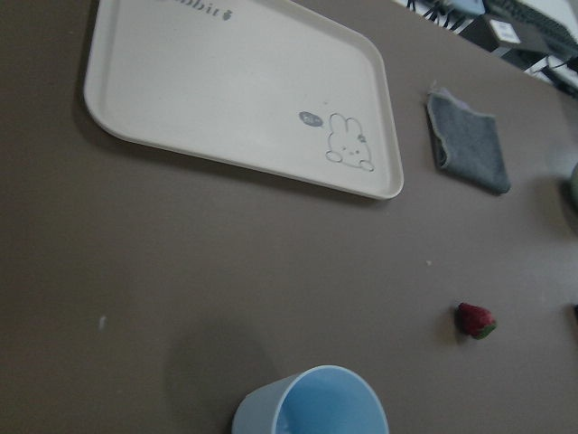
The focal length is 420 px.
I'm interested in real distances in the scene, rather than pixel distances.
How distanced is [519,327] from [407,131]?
0.257 meters

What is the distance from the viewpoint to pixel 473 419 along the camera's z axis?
390mm

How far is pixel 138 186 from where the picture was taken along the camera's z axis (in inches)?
12.27

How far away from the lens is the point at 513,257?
20.22 inches

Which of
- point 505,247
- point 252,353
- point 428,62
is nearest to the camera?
point 252,353

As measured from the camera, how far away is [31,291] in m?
0.255

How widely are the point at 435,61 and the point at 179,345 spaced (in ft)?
1.696

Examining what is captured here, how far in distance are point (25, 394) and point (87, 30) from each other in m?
0.271

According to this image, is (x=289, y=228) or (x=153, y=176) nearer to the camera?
(x=153, y=176)

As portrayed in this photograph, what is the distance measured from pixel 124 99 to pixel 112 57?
39 mm

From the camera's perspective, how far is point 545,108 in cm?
71.8

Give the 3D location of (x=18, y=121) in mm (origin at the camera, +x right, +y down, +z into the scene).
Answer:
(-185, -67, 286)

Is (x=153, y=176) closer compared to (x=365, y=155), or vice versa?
(x=153, y=176)

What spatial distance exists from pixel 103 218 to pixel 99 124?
0.231 ft

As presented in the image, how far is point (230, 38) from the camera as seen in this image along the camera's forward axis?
16.10 inches

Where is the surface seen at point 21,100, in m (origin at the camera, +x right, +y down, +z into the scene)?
(-0.187, -0.083, 0.292)

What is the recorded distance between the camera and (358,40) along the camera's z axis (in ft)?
1.650

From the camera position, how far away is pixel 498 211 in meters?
0.533

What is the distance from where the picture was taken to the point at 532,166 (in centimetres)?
61.8

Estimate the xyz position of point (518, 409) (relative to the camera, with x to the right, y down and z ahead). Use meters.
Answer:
(0.233, 0.192, 0.424)

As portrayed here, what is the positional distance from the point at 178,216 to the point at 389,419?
0.780 feet

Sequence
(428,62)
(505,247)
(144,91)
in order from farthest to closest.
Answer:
(428,62)
(505,247)
(144,91)

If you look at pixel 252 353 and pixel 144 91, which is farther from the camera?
pixel 144 91
